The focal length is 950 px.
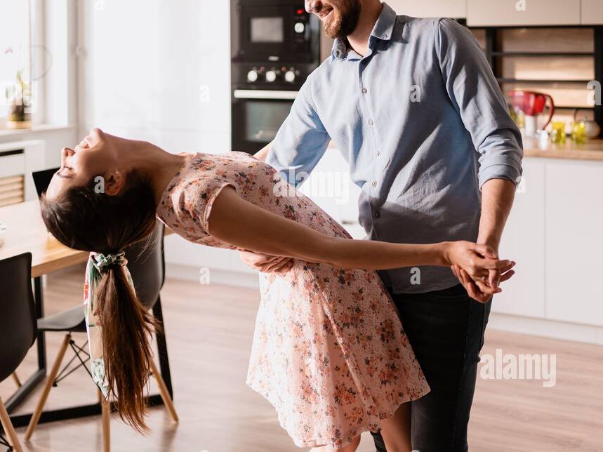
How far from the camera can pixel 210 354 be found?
13.7 feet

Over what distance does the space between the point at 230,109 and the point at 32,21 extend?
4.59ft

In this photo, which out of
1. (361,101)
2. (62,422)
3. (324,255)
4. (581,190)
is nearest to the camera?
(324,255)

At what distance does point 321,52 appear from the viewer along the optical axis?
510 cm

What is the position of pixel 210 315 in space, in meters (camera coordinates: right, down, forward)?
(-0.46, 0.45, 4.81)

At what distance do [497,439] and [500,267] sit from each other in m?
1.80

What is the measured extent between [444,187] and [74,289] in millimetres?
3850

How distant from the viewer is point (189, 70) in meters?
5.39

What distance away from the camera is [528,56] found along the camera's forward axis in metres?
5.00

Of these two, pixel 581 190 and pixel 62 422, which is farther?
pixel 581 190

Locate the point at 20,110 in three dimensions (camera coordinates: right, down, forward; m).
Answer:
(-1.61, -0.66, 5.44)

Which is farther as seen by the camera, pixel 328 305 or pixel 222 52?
pixel 222 52

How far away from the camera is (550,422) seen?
3.39m

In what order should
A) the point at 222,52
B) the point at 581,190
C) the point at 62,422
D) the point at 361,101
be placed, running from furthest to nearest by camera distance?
the point at 222,52
the point at 581,190
the point at 62,422
the point at 361,101

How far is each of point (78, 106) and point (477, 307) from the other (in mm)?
4374

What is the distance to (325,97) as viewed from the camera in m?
2.02

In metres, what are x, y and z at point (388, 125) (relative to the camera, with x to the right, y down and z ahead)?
(0.17, -0.20, 1.89)

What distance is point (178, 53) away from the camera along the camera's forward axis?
5410 mm

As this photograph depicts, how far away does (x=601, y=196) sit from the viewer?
4.18m

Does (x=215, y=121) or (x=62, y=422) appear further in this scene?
(x=215, y=121)

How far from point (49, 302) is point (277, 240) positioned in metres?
3.75

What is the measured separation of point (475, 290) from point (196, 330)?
3.00 metres

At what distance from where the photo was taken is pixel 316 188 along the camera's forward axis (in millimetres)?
4885
